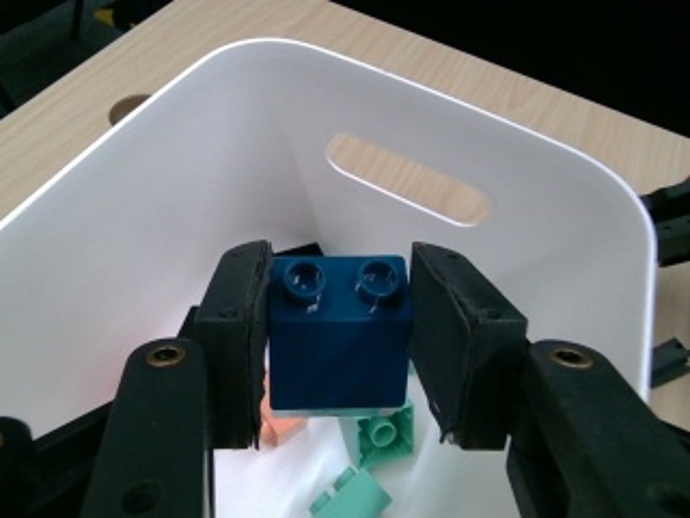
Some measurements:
**Tell me whether the dark blue brick located at (339, 333) is closer to the camera than the surface at (527, 266). Yes or no?**
Yes.

**What's the distance to the surface at (363, 227) from the camera position? I need it in centimeters. Number only.**
26.8

**Determine whether the surface at (578, 162) is positioned farther from the camera than the surface at (350, 462). Yes or no?**
No.

**Okay, how far behind the surface at (24, 383) does the surface at (464, 182) sit? I need it in centimeters. Number only.**
5.0

**What's the distance from my viewpoint to the surface at (309, 359)? I need it in centimeters. Number only.**
8.9

**Tell me the distance between the surface at (309, 359) and the dark blue brick located at (339, 333). I need it in centimeters. Number only.**
0.8

